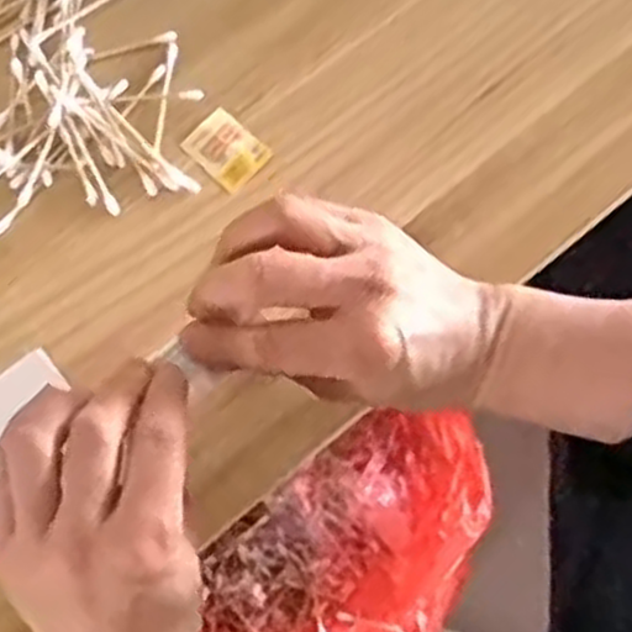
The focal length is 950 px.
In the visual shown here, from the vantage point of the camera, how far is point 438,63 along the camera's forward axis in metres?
0.550

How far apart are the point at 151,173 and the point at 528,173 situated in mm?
205

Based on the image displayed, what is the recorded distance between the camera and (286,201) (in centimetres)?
37.5

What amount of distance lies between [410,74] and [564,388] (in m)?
0.233

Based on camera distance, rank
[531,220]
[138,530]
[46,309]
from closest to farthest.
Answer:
1. [138,530]
2. [46,309]
3. [531,220]

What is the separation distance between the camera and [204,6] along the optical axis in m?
0.524

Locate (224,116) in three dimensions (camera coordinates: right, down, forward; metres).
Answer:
(-0.050, -0.108, 0.508)

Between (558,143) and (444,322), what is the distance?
0.630ft

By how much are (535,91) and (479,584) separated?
70.1cm

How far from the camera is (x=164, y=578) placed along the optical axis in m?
0.339

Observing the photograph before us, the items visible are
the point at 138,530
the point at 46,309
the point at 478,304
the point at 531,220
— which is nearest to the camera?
the point at 138,530

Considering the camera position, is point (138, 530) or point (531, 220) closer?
point (138, 530)

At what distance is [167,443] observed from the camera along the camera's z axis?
345 millimetres

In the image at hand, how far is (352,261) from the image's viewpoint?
37.0 cm

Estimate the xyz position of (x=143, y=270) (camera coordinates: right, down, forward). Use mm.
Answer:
(-89, -24, 486)

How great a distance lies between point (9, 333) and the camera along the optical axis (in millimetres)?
461

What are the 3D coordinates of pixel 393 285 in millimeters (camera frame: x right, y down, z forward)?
(29, -12, 373)

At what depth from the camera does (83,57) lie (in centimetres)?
49.0

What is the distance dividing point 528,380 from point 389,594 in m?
0.490

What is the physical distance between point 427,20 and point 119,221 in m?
0.219

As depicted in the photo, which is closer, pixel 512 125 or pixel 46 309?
pixel 46 309

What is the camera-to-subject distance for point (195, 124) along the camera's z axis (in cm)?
51.0
